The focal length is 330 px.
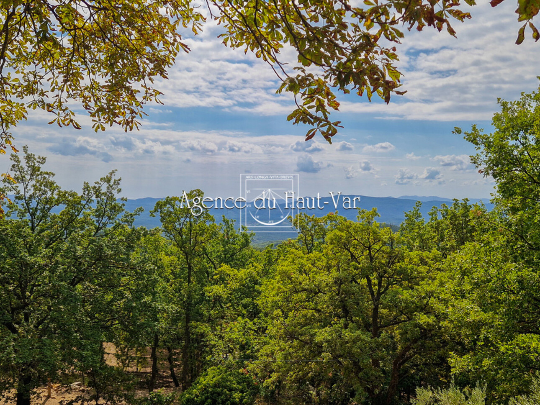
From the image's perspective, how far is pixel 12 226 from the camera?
12094 millimetres

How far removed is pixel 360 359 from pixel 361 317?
76.9 inches

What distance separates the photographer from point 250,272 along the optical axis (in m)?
19.7

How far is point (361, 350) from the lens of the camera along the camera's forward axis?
11.7m

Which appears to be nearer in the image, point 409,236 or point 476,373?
point 476,373

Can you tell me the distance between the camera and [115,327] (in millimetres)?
13680

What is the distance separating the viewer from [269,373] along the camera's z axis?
1595 centimetres

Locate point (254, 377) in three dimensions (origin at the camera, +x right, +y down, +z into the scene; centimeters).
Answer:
(-71, 788, 1508)

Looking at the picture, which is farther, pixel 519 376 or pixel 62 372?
pixel 62 372

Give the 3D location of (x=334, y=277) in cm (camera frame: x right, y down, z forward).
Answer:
(252, 295, 1311)

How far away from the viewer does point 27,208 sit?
45.9ft

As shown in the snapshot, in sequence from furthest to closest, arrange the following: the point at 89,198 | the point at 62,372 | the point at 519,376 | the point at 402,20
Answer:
the point at 89,198 > the point at 62,372 > the point at 519,376 > the point at 402,20

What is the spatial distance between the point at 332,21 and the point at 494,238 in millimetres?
10401

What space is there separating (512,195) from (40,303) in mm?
16242

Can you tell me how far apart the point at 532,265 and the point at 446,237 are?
36.0 ft

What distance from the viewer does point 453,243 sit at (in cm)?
1711

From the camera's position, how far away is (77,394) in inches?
772

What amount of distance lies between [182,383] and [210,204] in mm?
10347

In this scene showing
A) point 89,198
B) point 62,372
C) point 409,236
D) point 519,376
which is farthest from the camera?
point 409,236

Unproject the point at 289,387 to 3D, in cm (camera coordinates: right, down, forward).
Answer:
(92, 855, 1546)

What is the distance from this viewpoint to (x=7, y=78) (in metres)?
3.92

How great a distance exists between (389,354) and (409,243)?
5.26m

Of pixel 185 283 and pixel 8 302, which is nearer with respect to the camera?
pixel 8 302
